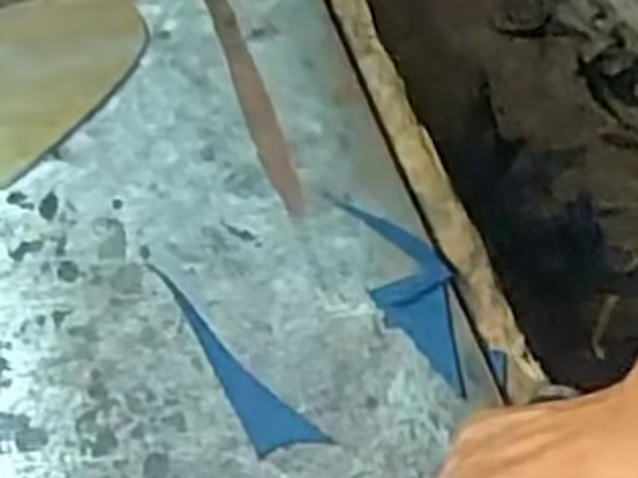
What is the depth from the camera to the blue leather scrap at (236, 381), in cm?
46.6
